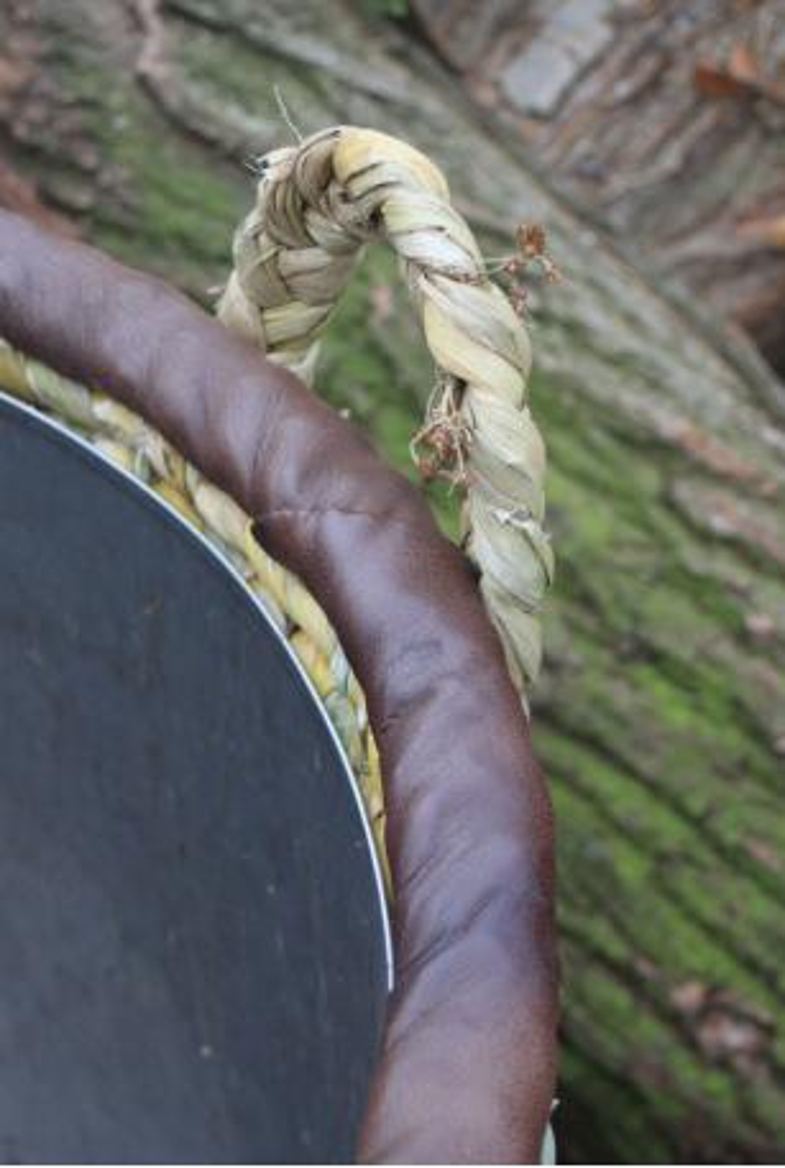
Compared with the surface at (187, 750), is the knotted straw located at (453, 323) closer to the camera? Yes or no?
Yes
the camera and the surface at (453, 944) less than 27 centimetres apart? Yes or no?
No
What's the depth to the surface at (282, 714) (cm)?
63.8 centimetres
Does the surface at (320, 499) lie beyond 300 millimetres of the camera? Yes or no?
Yes
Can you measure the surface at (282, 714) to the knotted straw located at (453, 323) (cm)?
12.8 centimetres
